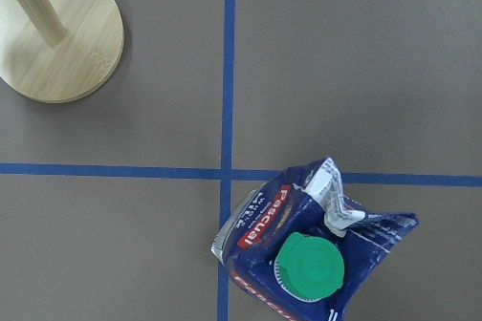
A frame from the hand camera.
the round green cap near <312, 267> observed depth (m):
0.216
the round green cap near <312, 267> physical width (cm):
3.4
